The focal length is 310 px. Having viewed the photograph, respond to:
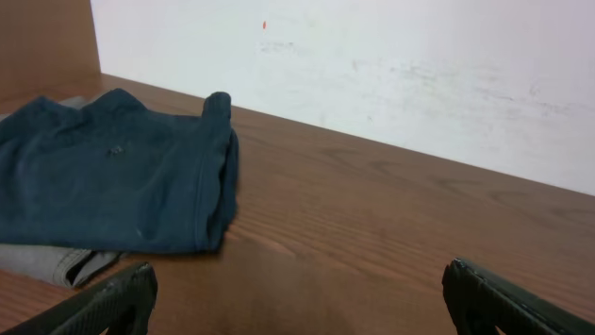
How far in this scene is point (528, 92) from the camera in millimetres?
516

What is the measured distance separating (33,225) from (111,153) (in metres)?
0.117

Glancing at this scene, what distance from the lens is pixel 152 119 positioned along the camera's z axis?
0.443 meters

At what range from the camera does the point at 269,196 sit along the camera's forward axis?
0.404 metres

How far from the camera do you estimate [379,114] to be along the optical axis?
0.587 m

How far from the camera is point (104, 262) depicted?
0.275m

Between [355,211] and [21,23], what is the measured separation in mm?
612

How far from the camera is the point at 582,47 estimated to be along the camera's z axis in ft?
1.545

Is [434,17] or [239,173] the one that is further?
[434,17]

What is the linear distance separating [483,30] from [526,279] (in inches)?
14.93

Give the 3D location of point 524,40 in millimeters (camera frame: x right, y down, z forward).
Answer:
(364, -204, 481)

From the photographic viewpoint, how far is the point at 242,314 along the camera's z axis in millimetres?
260

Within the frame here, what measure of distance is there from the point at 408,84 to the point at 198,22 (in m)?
0.406

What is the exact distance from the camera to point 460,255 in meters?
0.368

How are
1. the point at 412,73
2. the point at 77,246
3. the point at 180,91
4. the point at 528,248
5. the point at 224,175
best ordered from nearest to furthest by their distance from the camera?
the point at 77,246, the point at 224,175, the point at 528,248, the point at 412,73, the point at 180,91

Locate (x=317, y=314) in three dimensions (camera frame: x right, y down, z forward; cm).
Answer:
(1.8, 13.1, 27.2)

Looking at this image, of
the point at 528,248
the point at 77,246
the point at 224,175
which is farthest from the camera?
the point at 528,248

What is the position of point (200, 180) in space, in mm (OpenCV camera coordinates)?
(-101, 14, 320)

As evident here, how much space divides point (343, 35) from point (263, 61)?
0.515 feet

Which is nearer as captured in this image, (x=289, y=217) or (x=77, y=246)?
(x=77, y=246)

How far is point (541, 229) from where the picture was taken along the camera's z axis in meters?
0.444

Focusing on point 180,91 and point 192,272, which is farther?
point 180,91

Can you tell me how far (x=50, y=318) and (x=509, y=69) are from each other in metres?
0.632
